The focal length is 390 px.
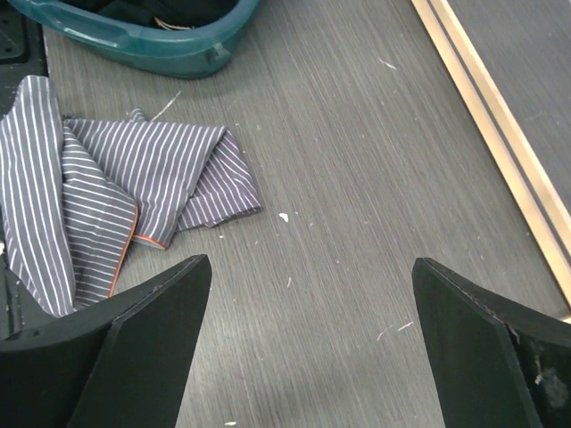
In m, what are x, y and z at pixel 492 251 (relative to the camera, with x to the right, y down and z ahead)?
(0.214, 0.038, 0.381)

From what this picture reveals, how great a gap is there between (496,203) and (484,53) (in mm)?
221

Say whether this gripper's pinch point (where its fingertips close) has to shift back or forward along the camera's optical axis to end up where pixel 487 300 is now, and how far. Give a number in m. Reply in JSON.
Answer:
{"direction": "back", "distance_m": 0.056}

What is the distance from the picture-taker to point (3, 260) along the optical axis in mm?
350

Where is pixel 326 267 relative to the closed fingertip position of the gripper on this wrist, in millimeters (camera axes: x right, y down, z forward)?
(31, 31, 216)

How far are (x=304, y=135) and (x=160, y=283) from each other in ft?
1.077

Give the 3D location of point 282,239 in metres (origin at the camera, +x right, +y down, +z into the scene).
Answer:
(-0.002, 0.025, 0.373)

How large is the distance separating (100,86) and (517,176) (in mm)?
457

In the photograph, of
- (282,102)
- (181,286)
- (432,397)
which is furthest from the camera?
(282,102)

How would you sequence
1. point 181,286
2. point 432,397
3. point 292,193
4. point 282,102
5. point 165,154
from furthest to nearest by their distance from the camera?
point 282,102 → point 292,193 → point 165,154 → point 432,397 → point 181,286

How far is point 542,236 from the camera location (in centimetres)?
37.5

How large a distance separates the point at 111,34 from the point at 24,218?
17.6cm

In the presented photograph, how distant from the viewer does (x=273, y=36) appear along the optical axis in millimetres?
472

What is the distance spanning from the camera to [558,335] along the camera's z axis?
68 millimetres

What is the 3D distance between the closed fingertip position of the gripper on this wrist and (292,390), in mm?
216

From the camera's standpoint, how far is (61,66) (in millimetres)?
434

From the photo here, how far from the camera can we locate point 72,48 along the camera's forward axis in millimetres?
444

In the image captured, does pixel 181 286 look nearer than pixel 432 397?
Yes

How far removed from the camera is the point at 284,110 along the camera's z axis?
432 millimetres

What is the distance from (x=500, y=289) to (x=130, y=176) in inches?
14.48

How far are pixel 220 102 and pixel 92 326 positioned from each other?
14.85 inches

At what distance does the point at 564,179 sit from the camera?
421mm

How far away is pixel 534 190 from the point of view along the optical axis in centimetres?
37.7

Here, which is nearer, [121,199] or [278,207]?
[121,199]

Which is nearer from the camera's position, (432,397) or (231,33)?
(432,397)

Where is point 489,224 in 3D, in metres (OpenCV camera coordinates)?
(0.216, 0.011, 0.392)

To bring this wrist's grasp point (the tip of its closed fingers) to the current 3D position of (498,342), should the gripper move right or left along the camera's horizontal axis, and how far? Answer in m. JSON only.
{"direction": "right", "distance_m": 0.035}
